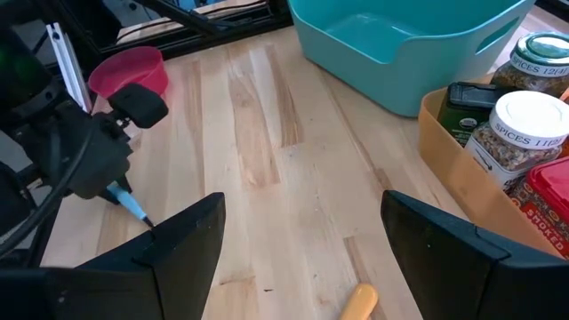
Operator: Say right or left: which way should the red-lidded container at (540, 195) move to be centred horizontally in this photo? Return JSON.
Robot: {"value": "left"}
Operator: Which way do we move the white lid to line it up with the gripper, right or left in the photo? Return JSON.
Robot: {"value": "left"}
Operator: State which way the green-lidded jar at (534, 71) must move sideways for it to be horizontally centred in the photo. Return JSON.
Robot: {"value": "left"}
Operator: Image-space vertical direction needed to move the green-lidded jar onto the red-lidded container at (540, 195): up or down? Return JSON.
Robot: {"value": "down"}
Operator: in the photo, does the red-lidded container at (540, 195) have to go down or up to get to the white lid? Return JSON.
Robot: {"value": "up"}
